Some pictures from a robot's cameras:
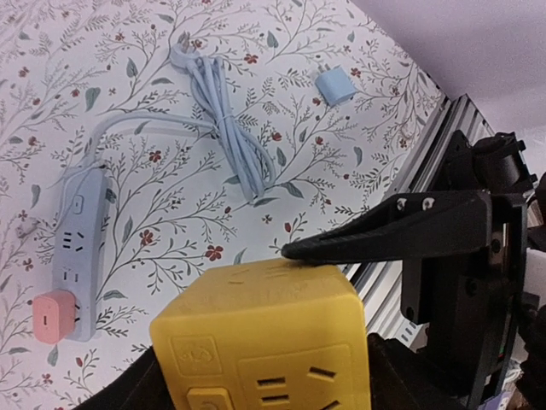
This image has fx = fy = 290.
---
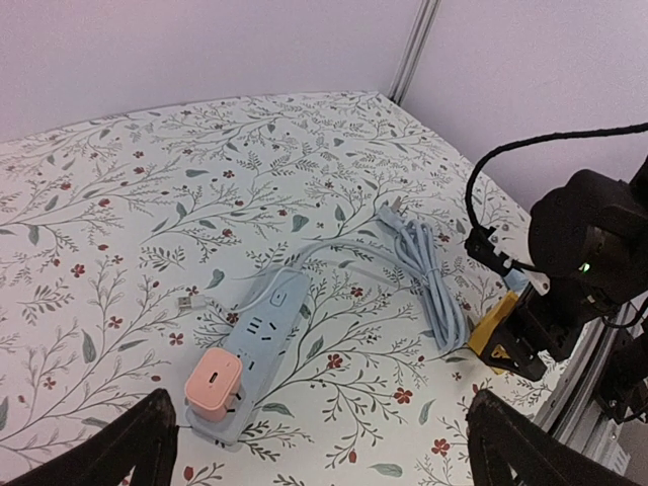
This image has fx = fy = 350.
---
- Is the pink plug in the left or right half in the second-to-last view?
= left
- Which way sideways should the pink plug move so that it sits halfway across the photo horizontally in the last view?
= right
